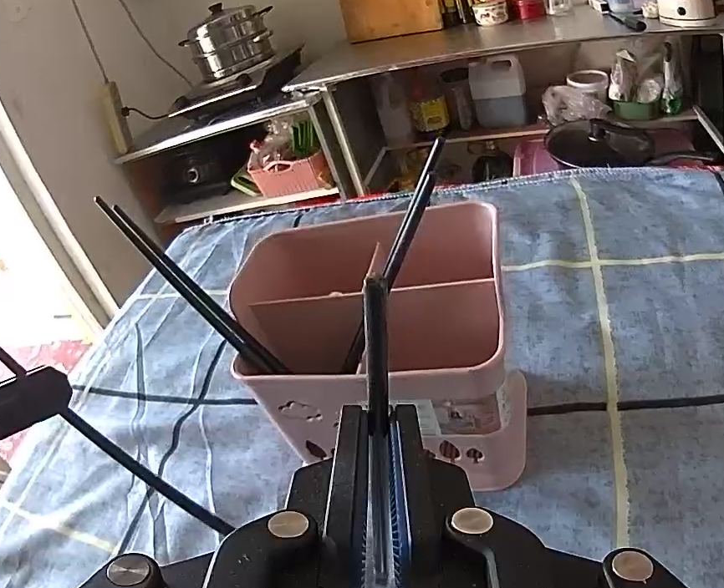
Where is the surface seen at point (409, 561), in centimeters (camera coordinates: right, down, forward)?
(0.7, 4.2, 7.3)

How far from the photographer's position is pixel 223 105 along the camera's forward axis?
135.2cm

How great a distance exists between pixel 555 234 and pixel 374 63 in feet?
2.990

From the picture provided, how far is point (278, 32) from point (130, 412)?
1513mm

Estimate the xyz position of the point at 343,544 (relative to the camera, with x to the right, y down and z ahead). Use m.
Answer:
(-0.003, 0.040, 0.076)

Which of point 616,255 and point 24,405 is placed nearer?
point 24,405

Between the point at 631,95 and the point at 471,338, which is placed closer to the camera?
the point at 471,338

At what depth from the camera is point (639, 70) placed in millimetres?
1229

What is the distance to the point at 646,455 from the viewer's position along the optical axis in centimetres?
26.4

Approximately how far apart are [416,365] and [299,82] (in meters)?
1.118

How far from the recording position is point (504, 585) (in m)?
0.063

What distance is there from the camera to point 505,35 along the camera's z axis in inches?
44.76

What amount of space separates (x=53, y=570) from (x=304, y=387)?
288 mm

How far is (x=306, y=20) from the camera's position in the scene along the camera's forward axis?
5.041 ft

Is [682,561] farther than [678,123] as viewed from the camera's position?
No

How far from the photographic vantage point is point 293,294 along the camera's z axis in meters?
0.330

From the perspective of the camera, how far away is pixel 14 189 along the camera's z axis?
48.23 inches

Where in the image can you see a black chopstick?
(375,332)
